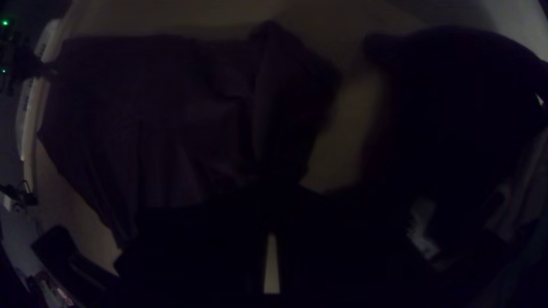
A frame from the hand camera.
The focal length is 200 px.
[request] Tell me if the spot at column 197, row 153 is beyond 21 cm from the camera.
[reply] no
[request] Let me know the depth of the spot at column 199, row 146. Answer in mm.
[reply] 141 mm
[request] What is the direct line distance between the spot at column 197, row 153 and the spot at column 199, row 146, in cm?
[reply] 0.5 cm
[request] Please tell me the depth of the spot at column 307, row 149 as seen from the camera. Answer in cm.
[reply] 16.0 cm
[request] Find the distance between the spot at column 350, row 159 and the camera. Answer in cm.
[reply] 15.8 cm
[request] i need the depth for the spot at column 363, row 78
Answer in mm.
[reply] 166 mm
